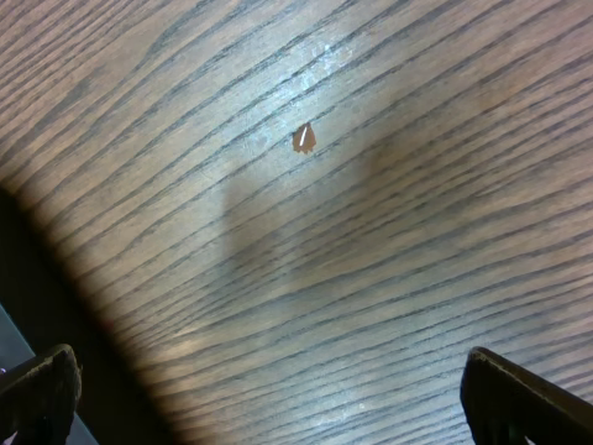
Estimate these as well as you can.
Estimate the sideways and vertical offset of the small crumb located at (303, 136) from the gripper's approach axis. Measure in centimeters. 1.3 centimeters right; 3.6 centimeters up.
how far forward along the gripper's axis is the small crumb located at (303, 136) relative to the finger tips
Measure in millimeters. Around 85 millimeters.
